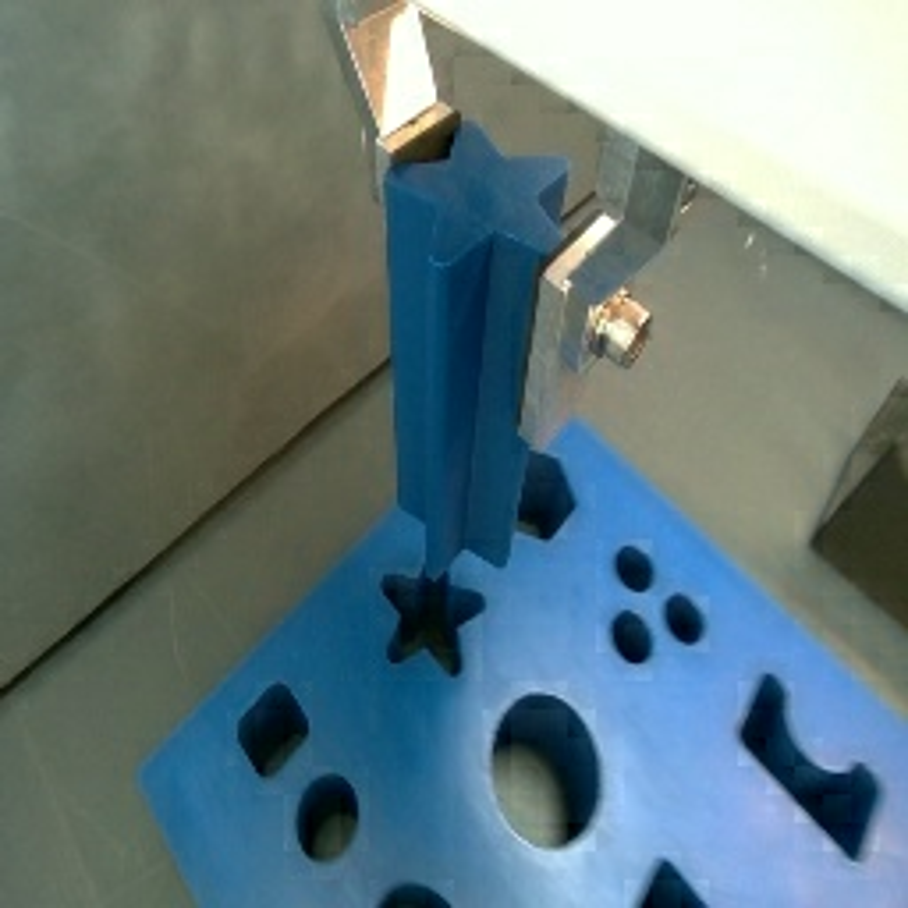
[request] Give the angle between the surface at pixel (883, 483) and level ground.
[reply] 89°
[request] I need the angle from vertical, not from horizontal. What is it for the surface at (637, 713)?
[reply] 90°
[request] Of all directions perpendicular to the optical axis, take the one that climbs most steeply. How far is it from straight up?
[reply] 51°
